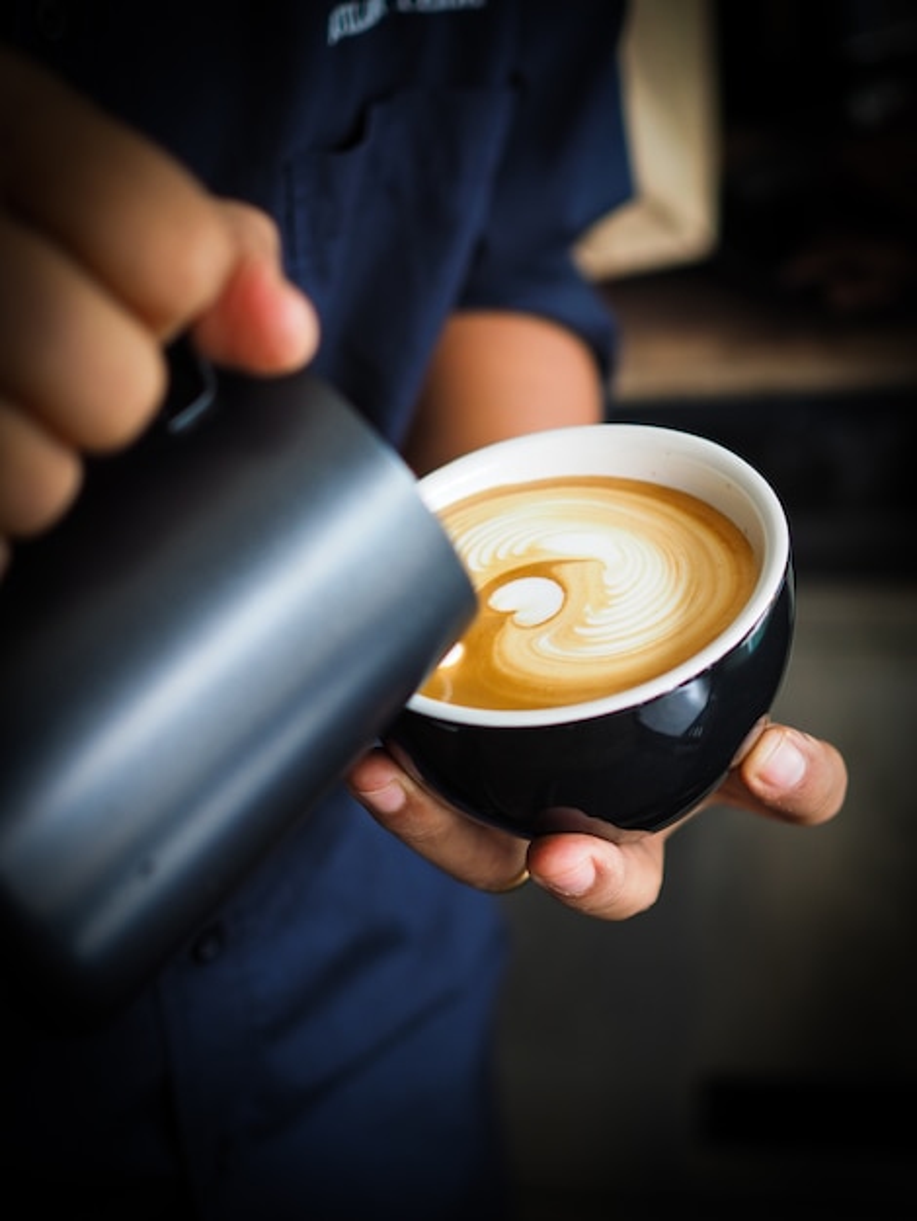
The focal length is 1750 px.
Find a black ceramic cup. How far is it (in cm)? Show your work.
Position in the image: (642, 720)
Edges: (537, 833), (713, 443)
Apparent size = √((713 − 537)² + (833 − 443)²) = 428 px
Physical size ≈ 11.0 cm
Depth = focal length × physical size ÷ apparent size = 1750 × 11.0 ÷ 428 = 45.0 cm
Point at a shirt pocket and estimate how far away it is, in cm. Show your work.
Position in the image: (393, 231)
Edges: (338, 383), (443, 90)
Apparent size = √((443 − 338)² + (383 − 90)²) = 311 px
Physical size ≈ 11.1 cm
Depth = focal length × physical size ÷ apparent size = 1750 × 11.1 ÷ 311 = 62.5 cm
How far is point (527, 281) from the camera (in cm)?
70.0
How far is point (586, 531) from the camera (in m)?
0.515
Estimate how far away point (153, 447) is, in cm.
37.9
